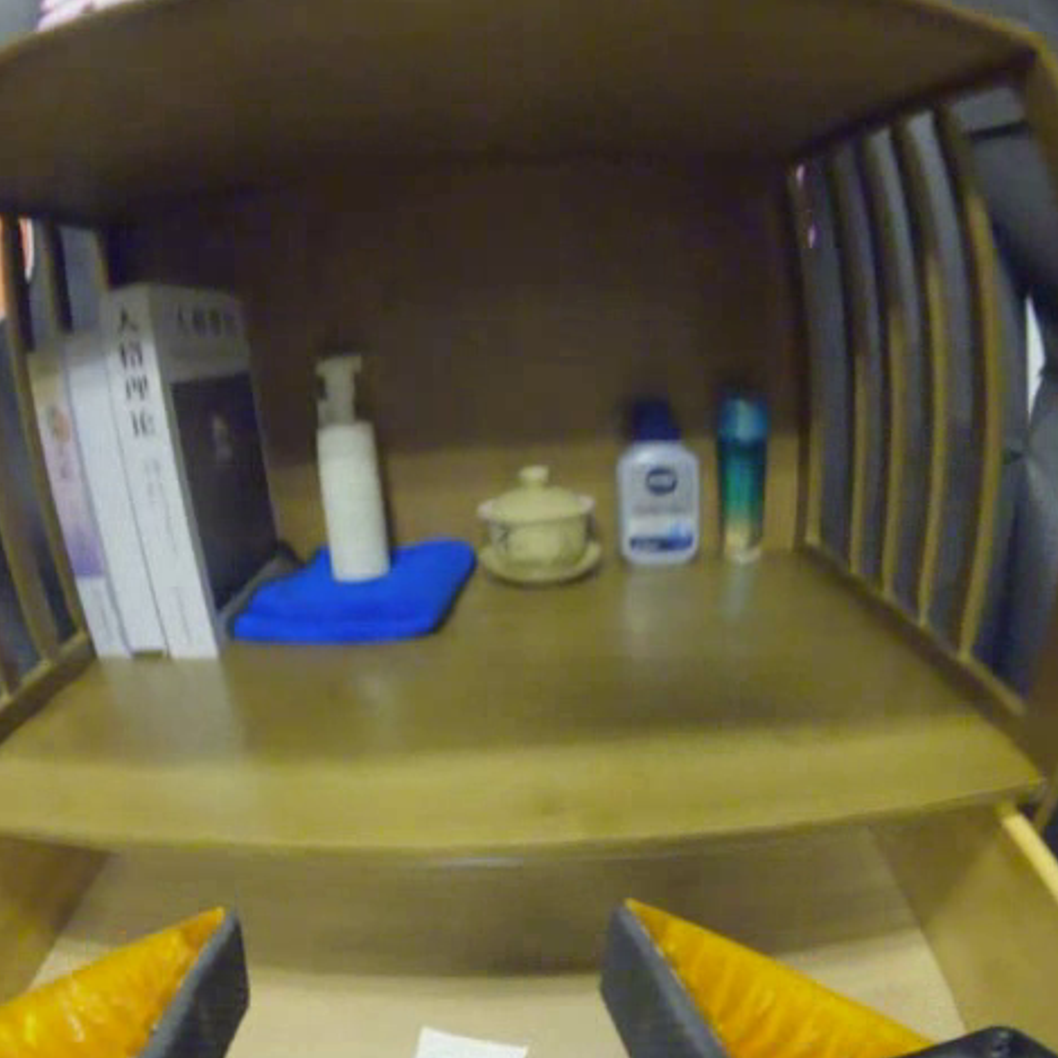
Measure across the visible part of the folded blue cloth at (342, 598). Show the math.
True span ≈ 14.8 cm
Opposite edges: (242, 610), (464, 584)
Apparent span = √((464 - 242)² + (610 - 584)²) = 224 px
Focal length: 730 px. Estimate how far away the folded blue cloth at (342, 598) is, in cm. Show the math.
Depth = focal length × true span / apparent span = 730 × 14.8 / 224 = 48.2 cm
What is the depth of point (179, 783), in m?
0.313
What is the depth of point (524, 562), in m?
0.489
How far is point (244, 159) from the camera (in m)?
0.352
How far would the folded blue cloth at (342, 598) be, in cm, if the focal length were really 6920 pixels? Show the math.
Depth = focal length × true span / apparent span = 6920 × 14.8 / 224 = 457.2 cm
